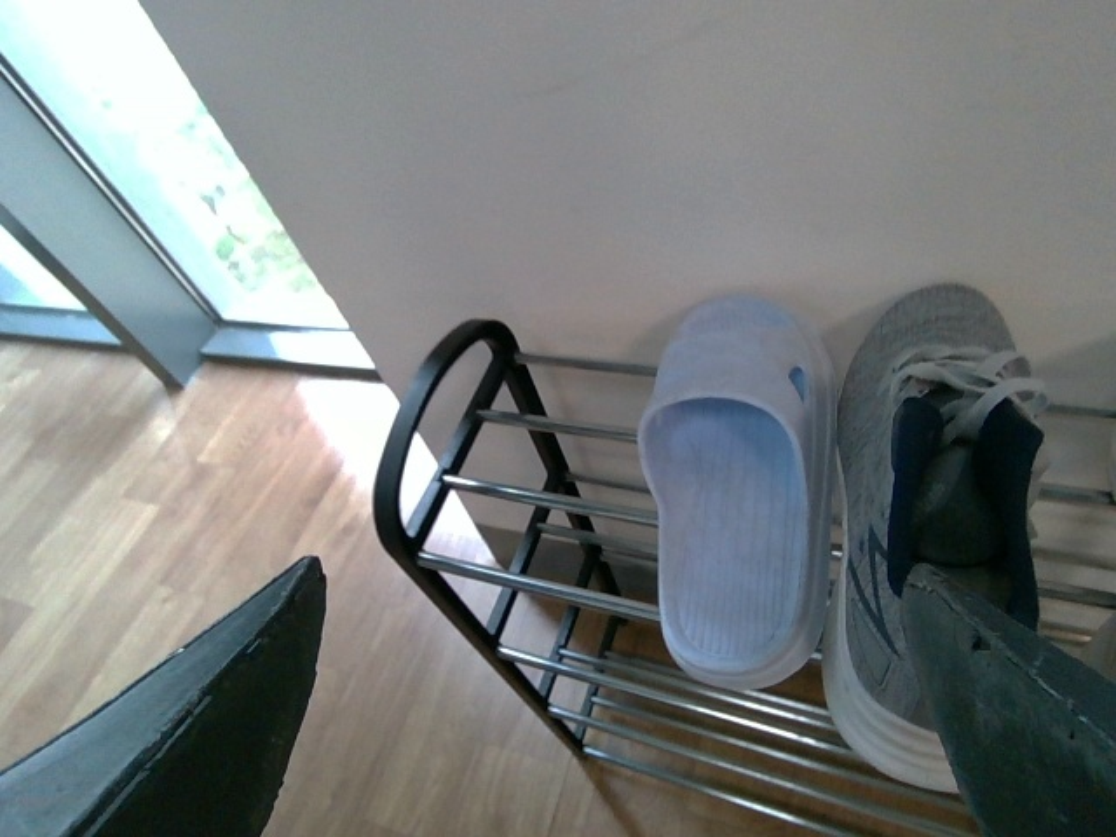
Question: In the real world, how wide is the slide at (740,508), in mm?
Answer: 95 mm

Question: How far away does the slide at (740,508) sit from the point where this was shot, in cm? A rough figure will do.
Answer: 37 cm

